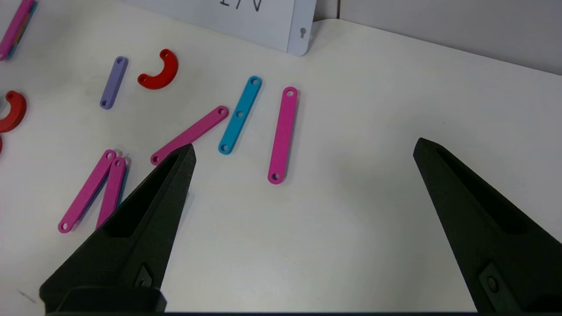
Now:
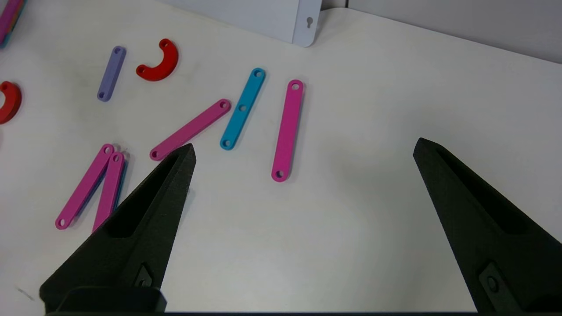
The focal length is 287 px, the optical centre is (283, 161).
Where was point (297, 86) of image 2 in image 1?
[291, 93]
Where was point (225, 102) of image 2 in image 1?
[222, 109]
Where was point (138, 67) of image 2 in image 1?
[139, 76]
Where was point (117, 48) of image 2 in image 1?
[119, 58]
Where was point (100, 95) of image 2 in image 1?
[102, 103]
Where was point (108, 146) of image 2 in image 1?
[110, 152]
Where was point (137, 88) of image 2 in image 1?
[138, 96]
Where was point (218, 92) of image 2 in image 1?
[216, 99]
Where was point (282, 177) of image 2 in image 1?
[278, 180]
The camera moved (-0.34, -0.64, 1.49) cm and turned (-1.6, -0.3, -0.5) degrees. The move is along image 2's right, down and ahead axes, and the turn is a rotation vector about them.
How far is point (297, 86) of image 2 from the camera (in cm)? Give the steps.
Same point in image 1: (291, 93)
Lens distortion: small
With the camera's turn undone = (291, 93) rotated by (1.6, 0.3, 0.5) degrees = (293, 85)
Parallax in x = 293 − 297 = -4 px, too small to triangulate
Depth by eye ≈ 37.2 cm
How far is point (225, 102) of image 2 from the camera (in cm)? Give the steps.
Same point in image 1: (222, 109)
Lens distortion: small
With the camera's turn undone = (222, 109) rotated by (1.6, 0.3, 0.5) degrees = (224, 100)
Parallax in y = 100 − 102 = -2 px, too small to triangulate
Depth by eye ≈ 38.8 cm
